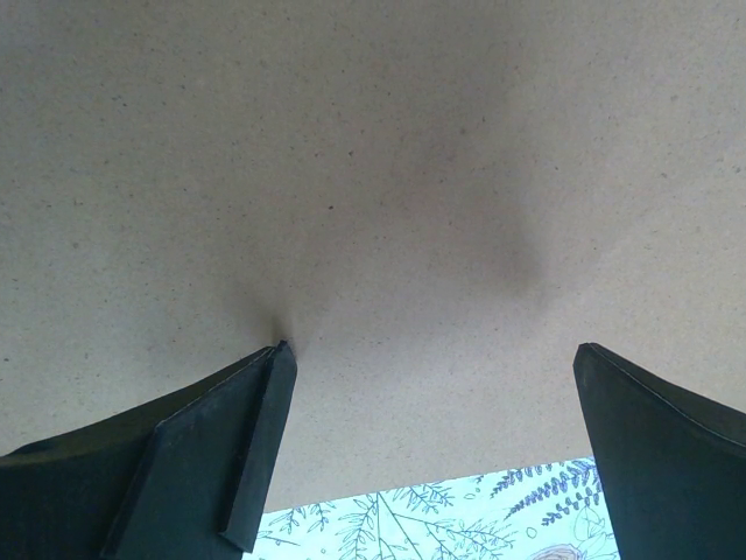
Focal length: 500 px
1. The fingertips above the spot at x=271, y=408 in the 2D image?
yes
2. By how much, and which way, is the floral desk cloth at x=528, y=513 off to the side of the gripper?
right: 42 millimetres
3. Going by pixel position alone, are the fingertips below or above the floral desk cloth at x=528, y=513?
above
